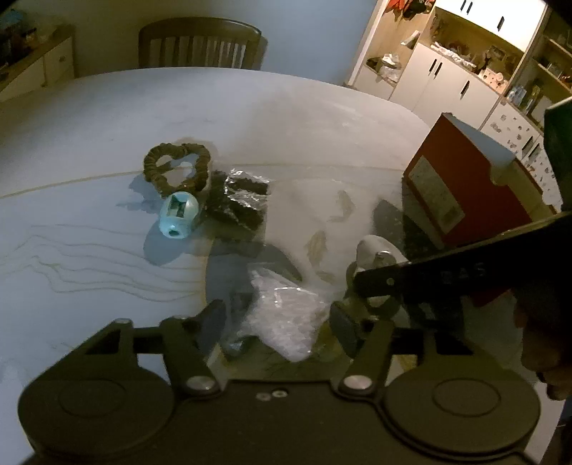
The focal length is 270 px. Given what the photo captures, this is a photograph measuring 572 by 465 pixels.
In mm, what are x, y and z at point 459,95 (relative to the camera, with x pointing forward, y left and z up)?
(1365, -1267, 1069)

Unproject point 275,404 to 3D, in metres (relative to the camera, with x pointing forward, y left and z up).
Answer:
(0.053, 0.002, -0.036)

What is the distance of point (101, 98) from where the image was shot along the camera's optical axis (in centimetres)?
25.1

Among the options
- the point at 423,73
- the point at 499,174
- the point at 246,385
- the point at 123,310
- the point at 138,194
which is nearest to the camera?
the point at 246,385

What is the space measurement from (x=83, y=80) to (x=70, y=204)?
0.942 ft

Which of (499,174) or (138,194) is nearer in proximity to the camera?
(138,194)

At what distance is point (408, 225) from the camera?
0.255 metres

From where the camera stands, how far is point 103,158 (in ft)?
0.649

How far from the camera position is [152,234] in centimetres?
17.6

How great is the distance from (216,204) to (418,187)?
8.88 inches

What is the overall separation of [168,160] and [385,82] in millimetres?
2395

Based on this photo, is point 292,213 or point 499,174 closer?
point 292,213

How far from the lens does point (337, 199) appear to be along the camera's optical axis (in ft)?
0.832

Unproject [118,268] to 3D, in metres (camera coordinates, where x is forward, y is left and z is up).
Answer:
(0.151, 0.109, -0.016)

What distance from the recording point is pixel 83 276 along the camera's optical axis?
0.450ft

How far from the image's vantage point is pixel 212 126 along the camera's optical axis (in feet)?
0.914

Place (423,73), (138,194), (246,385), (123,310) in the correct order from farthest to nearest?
(423,73), (138,194), (123,310), (246,385)

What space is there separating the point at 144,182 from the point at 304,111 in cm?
26.1

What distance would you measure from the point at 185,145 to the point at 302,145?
14.0 cm

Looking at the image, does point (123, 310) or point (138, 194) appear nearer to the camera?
point (123, 310)

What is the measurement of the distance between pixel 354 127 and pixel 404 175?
119 millimetres

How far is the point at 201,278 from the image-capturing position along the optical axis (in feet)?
0.560

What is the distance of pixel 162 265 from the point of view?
0.540 feet
